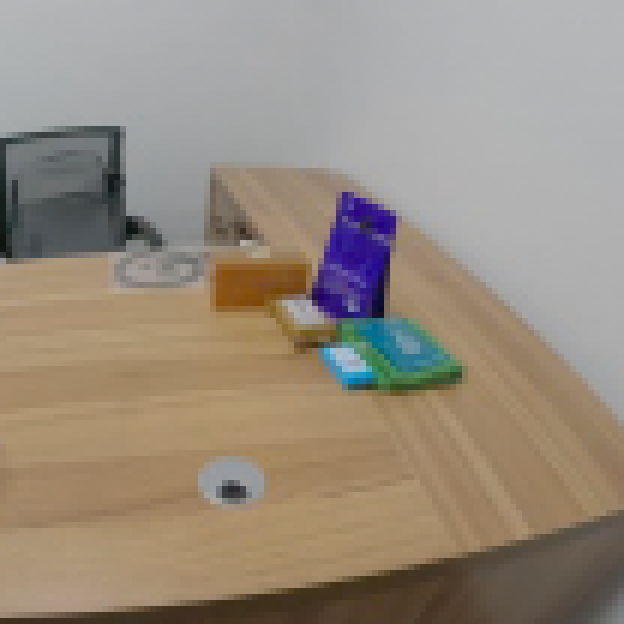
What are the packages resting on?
A wooden desk
Would point column 501, row 69 be farther from the viewpoint than the black office chair near column 57, row 195?
no
For the point near column 393, row 357 and the small round grommet near column 231, row 489, whose distance to the camera is larger?
Measured from the camera, the farther of the point near column 393, row 357 and the small round grommet near column 231, row 489 is the point near column 393, row 357.
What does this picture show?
A blurry view of a wood-grain desk with several colourful packages grouped on it, a round cable hole in its top, and a dark office chair behind it near a pale wall.
Out of the wooden table near column 117, row 549 and the purple upright box near column 357, row 249, which one is the farther away?
Of the wooden table near column 117, row 549 and the purple upright box near column 357, row 249, the more distant from the viewpoint is the purple upright box.
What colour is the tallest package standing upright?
Purple
